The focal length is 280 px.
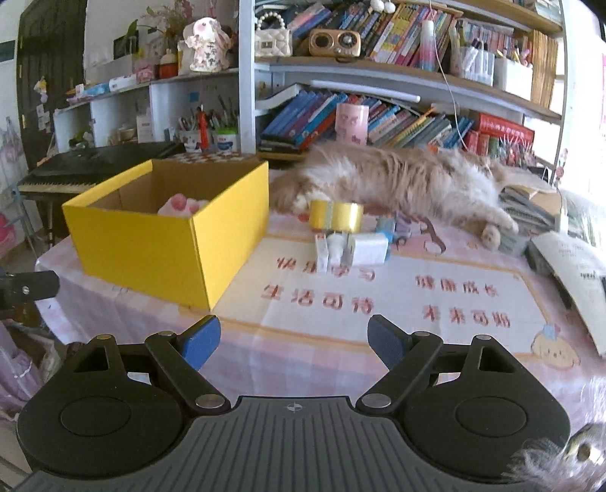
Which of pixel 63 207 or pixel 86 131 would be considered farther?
pixel 86 131

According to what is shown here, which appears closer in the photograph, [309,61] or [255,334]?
[255,334]

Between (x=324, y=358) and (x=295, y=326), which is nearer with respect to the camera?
(x=324, y=358)

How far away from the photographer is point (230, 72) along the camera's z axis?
71.8 cm

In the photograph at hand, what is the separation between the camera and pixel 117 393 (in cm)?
5.2

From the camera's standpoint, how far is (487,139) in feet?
2.12

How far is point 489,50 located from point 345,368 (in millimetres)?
779

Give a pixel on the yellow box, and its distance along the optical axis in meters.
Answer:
[163,246], 0.264 meters

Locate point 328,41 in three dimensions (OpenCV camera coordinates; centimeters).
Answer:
(8.9, -53.8, 57.2)

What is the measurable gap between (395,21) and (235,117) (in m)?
0.63

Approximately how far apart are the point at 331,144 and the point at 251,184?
310mm

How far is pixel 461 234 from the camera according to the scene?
1.578ft

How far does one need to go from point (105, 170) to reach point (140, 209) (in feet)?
1.56

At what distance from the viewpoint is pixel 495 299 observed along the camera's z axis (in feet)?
1.05

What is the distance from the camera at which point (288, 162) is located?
31.47 inches

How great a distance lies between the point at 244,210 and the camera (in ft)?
1.16

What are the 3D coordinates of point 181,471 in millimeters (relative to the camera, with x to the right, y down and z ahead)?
(-19, 37, 34)

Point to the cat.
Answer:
[397, 181]

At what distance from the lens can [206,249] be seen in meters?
0.28
